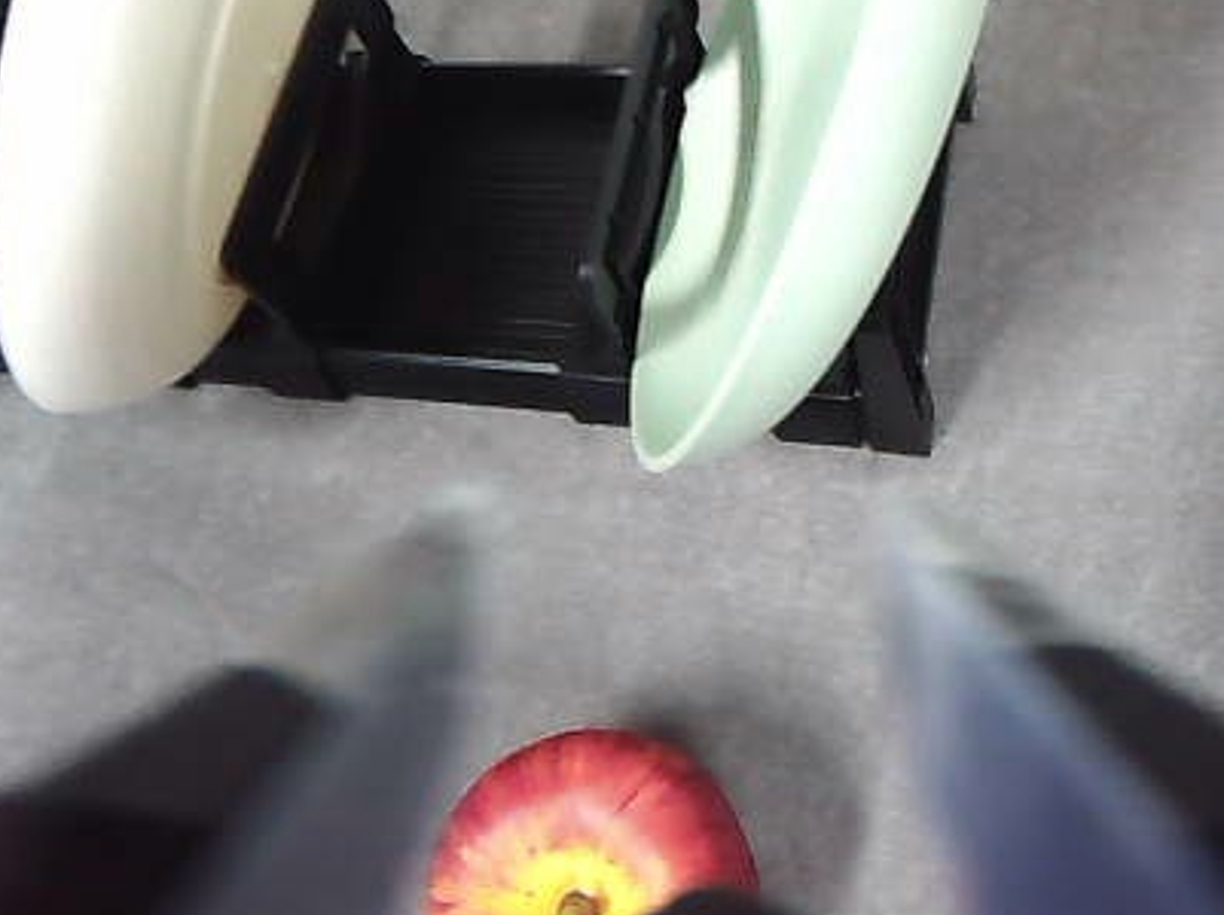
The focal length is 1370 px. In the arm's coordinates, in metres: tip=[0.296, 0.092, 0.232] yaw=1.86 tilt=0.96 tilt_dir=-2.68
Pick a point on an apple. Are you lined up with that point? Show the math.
Apple: at (560, 858)
Going straight down, the gripper lands at: (905, 901)
Offset right in the picture ≈ -0.066 m
Offset up in the picture ≈ 0.002 m
Picture right, in the arm's axes = (cos(yaw), sin(yaw)) = (cos(1.86), sin(1.86)) = (-0.285, 0.958)
Picture up, in the arm's axes = (-sin(yaw), cos(yaw)) = (-0.958, -0.285)
Move = offset right × picture right + offset up × picture up = -0.066 × (-0.285, 0.958) + 0.002 × (-0.958, -0.285) = (0.017, -0.064) m
Goal = tip + move = (0.296, 0.092) + (0.017, -0.064) = (0.313, 0.028) m
Distance to move = √(0.017² + (-0.064)²) = 0.066 m
Lined up (within 0.02 m)? 0.066 ≥ 0.02, so no
